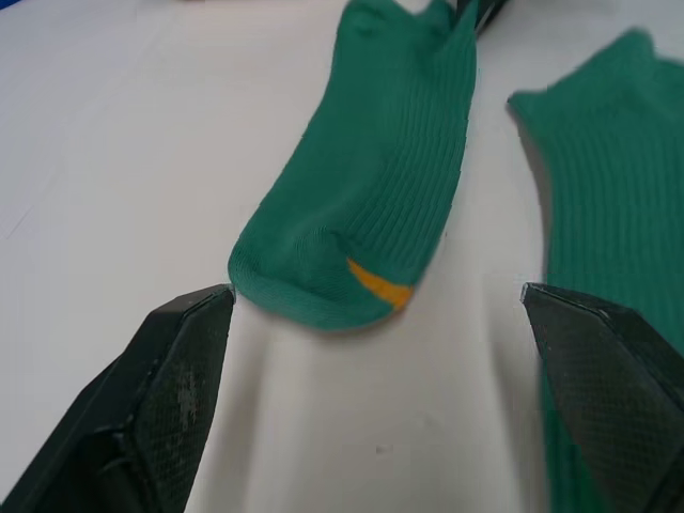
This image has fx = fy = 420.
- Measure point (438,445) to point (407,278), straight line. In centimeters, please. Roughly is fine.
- 5 cm
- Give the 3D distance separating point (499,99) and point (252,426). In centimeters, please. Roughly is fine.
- 18 cm
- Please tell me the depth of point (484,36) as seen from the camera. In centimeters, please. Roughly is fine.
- 23 cm
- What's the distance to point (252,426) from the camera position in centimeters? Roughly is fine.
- 13 cm
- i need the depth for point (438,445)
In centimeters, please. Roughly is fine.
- 12 cm
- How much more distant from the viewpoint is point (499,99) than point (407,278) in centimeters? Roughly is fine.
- 6 cm
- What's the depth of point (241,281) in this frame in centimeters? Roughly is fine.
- 14 cm
